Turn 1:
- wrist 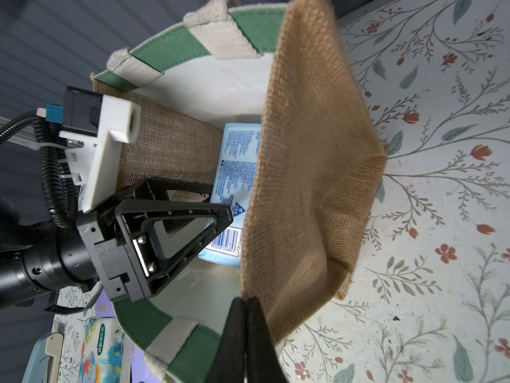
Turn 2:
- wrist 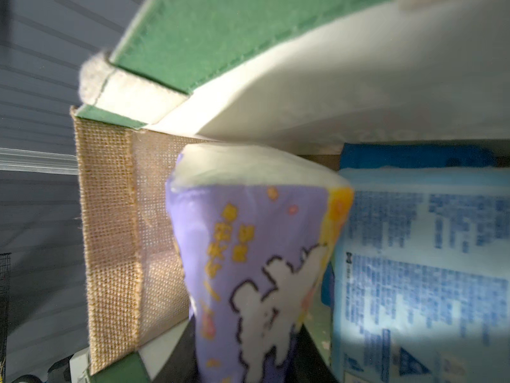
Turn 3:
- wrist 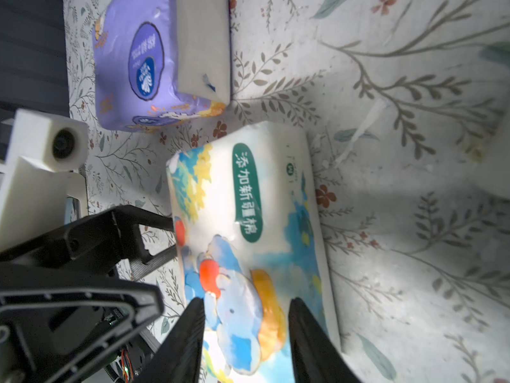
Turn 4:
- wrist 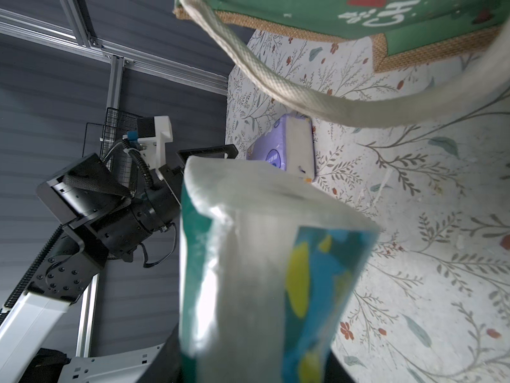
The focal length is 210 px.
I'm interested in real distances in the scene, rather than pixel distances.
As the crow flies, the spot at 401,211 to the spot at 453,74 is 11.6 cm.
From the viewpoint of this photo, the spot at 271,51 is 48.6 cm away.
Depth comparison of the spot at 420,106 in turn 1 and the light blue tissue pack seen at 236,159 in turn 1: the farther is the spot at 420,106 in turn 1.
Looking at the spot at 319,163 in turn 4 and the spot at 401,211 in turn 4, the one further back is the spot at 319,163 in turn 4.
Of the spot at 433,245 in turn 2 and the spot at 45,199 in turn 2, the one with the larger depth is the spot at 45,199 in turn 2.
